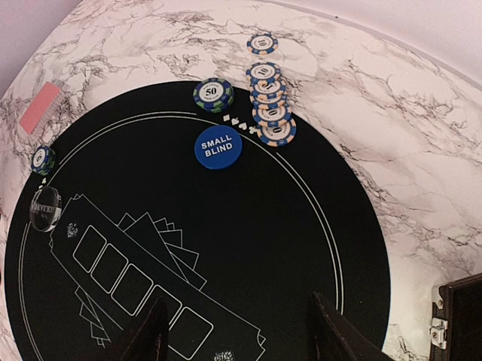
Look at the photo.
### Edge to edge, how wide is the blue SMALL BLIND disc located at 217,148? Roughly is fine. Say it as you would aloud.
forty-eight millimetres

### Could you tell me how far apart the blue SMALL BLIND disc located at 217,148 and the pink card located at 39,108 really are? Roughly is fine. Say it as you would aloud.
three hundred sixteen millimetres

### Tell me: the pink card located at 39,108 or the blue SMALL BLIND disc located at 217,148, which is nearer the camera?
the blue SMALL BLIND disc

